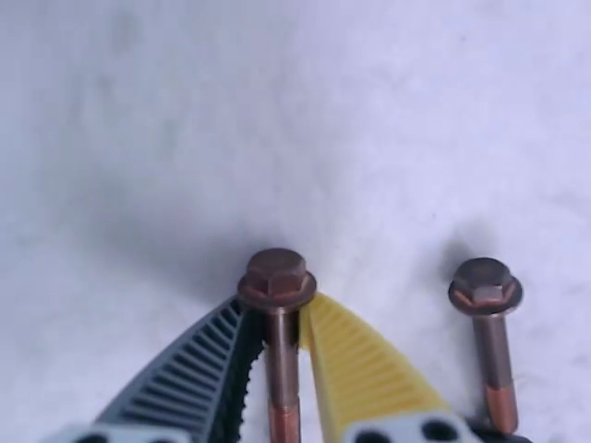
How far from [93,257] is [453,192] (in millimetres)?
110

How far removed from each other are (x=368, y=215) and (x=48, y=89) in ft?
0.305

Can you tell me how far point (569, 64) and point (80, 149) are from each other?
5.65 inches

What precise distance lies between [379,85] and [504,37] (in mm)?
39

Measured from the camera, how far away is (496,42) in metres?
0.121

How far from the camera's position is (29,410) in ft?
0.408

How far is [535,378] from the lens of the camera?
16.1cm

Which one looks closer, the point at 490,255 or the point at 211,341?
the point at 211,341

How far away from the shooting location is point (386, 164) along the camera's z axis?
0.127 m

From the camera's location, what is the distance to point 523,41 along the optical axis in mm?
122

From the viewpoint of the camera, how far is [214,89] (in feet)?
0.363

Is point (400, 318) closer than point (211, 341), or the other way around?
point (211, 341)

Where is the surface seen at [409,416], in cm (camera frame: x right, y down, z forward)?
(2.1, 3.7, 8.0)

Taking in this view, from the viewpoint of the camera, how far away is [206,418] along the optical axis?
0.265 ft

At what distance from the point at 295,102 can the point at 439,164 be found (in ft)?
0.163

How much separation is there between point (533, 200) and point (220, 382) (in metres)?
0.117

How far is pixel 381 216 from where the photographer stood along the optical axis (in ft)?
0.431

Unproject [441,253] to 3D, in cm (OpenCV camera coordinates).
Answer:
(4.8, 1.0, 13.8)

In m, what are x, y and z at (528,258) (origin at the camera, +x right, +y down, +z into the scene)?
(0.081, 0.012, 0.147)

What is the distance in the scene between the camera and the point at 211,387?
88 mm
